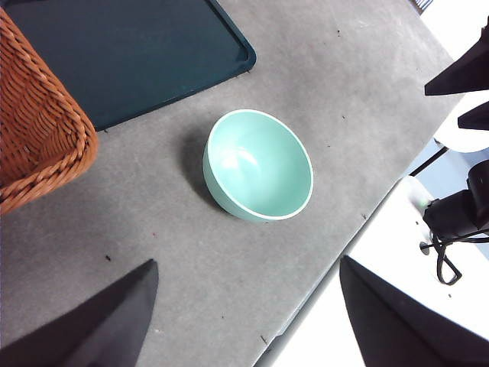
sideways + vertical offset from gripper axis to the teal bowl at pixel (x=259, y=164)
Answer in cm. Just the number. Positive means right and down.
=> [0.9, 4.8]
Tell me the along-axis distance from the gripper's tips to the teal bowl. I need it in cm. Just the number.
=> 27.8
